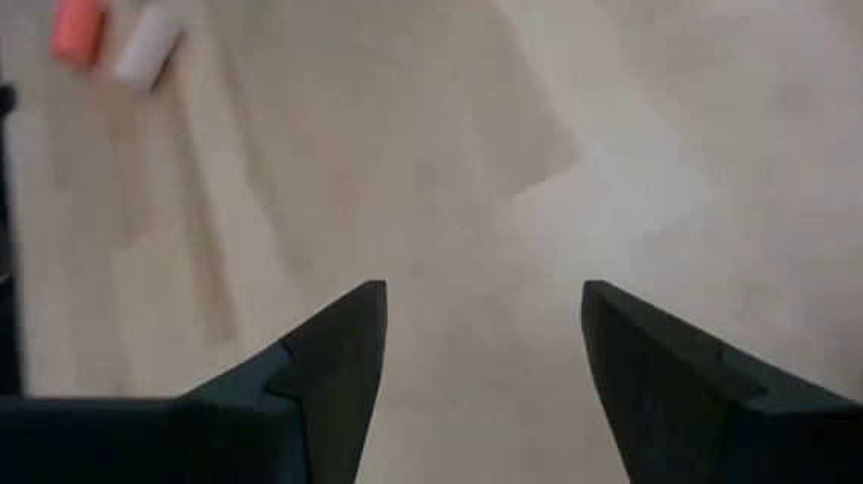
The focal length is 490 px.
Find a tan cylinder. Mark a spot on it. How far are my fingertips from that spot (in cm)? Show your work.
Where the fingertips would meet: pixel (487, 298), depth ≈ 10.9 cm
Tan cylinder: pixel (152, 43), depth ≈ 36.7 cm
Forward = object depth − fingertip depth = 36.7 − 10.9 = 25.8 cm
Right of the fingertips ≈ -22.8 cm
Down from the fingertips ≈ -14.9 cm
Total distance = √(forward² + right² + down²) = √(25.8² + (-22.8)² + (-14.9)²) = 37.5 cm
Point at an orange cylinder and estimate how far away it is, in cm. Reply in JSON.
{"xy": [77, 31], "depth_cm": 39.8}
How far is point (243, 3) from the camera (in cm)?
37.8
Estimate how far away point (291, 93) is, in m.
0.34
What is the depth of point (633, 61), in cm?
27.2
